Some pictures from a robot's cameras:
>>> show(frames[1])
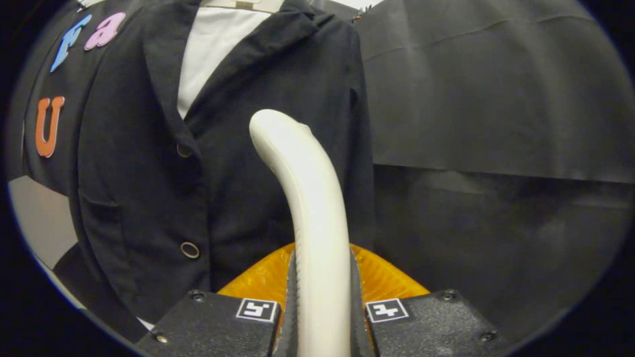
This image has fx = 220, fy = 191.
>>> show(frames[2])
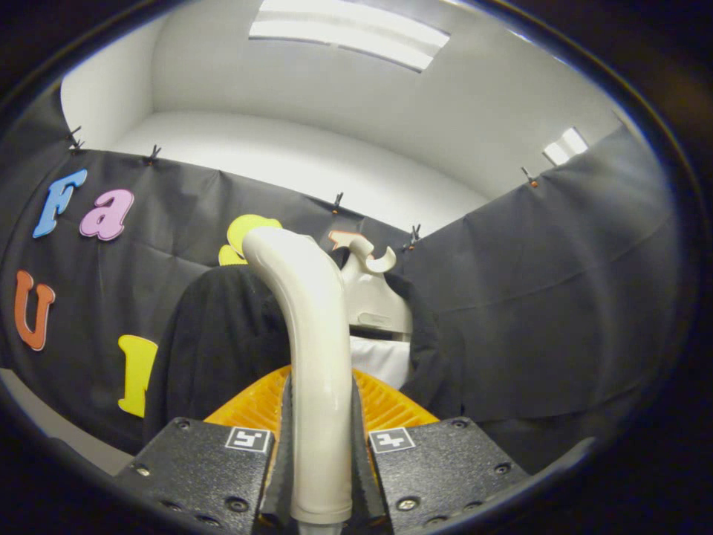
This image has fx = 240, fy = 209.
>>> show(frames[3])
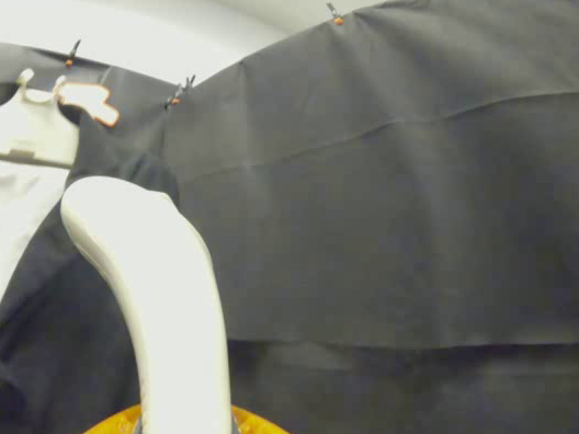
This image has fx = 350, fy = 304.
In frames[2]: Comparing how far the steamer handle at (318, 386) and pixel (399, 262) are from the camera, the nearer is the steamer handle at (318, 386).
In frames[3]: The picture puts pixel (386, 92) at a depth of five hundred forty-eight millimetres.
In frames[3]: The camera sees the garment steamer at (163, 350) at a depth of one hundred two millimetres.
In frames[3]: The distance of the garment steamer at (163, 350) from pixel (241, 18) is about two thousand six hundred seventy-two millimetres.
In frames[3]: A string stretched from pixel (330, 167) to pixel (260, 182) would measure one hundred fifty-four millimetres.
